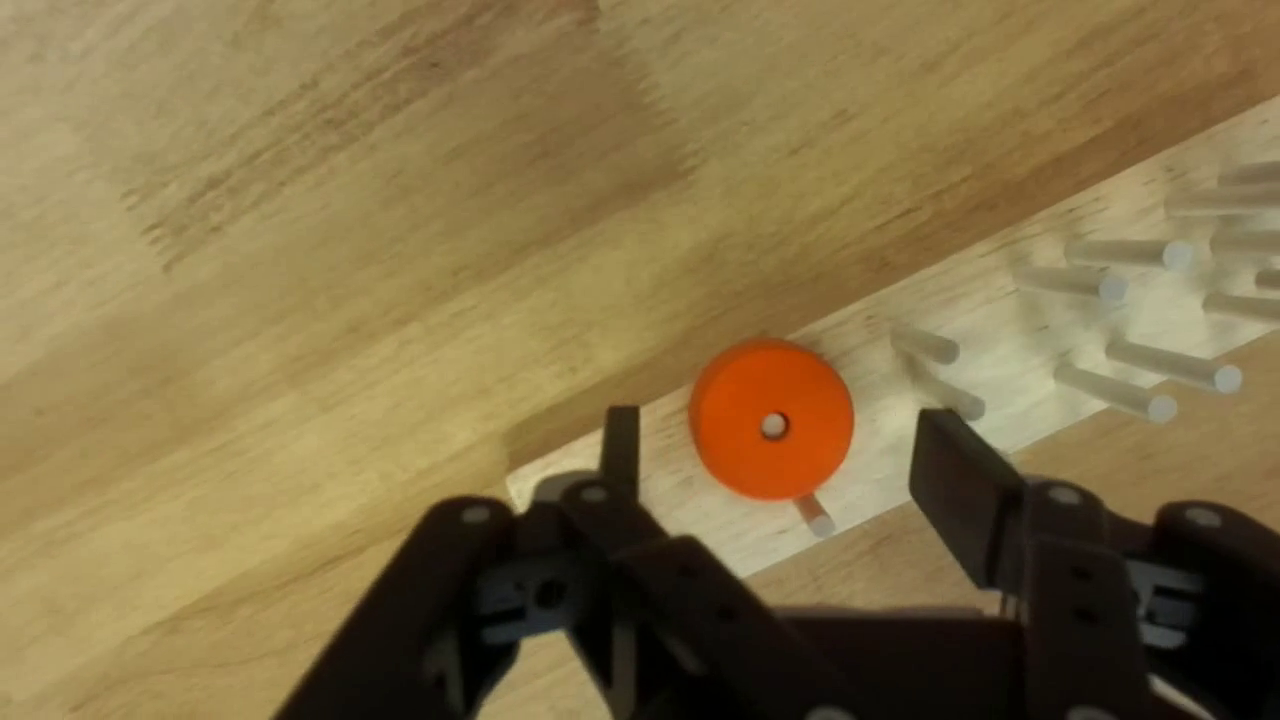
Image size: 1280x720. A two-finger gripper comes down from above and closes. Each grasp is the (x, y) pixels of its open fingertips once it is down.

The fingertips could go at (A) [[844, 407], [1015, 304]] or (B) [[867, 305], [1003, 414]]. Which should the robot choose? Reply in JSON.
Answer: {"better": "B", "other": "blocked"}

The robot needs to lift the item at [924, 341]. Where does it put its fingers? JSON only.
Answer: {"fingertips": [[911, 444], [952, 279]]}

